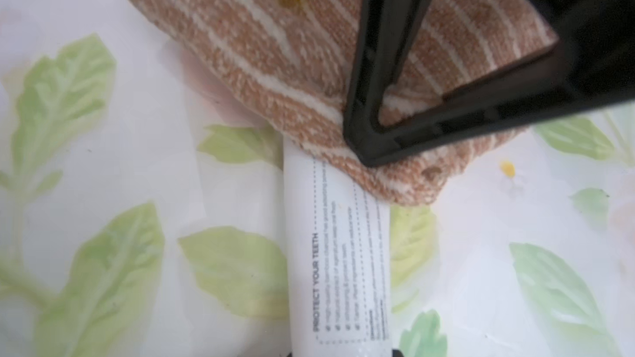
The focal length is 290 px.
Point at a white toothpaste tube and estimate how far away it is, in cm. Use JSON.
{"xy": [337, 217], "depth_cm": 9.4}
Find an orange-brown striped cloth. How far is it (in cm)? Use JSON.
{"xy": [261, 11], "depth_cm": 9.1}
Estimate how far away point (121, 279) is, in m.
0.093
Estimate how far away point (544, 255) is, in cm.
12.8
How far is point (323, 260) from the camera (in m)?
0.089
